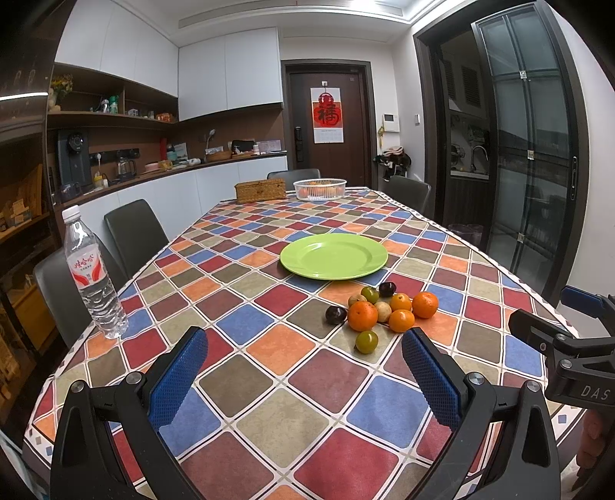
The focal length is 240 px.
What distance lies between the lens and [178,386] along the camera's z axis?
0.075 metres

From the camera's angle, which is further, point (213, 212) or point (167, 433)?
point (213, 212)

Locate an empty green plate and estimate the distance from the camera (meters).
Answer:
[333, 256], 0.495 meters

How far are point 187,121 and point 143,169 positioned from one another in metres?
0.632

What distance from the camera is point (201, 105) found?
1690mm

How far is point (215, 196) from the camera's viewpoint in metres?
2.087

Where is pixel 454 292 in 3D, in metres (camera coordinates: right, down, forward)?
(0.260, 0.053, 0.350)

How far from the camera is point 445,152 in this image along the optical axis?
1.682m

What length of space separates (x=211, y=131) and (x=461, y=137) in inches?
112.95

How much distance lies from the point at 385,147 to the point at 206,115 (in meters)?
1.878

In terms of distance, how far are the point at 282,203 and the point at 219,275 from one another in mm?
654

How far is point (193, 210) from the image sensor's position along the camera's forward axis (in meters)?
1.894

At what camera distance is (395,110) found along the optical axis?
6.824 feet

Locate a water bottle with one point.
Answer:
(91, 275)

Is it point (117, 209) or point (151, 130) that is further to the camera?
point (151, 130)

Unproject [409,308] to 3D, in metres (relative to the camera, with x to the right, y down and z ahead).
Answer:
(0.144, 0.064, 0.299)

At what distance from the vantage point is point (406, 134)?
2.026 metres

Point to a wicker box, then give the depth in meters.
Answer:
(260, 189), 1.125 meters

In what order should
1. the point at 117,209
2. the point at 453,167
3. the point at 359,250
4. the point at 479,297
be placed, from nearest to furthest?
the point at 479,297, the point at 359,250, the point at 117,209, the point at 453,167

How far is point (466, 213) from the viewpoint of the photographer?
2001 mm
